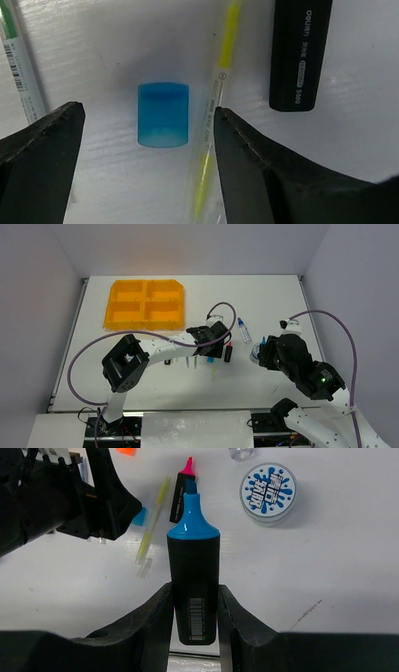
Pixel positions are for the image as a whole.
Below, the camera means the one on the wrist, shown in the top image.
> Fingertips to the small blue cap seen at (164, 114): how far?
~3.2 centimeters
> How big is the gap between the gripper tips and the yellow pen seen at (223, 93)?
~5.5 centimeters
> The gripper tips — how far from the green pen seen at (7, 29)?
~8.1 centimeters
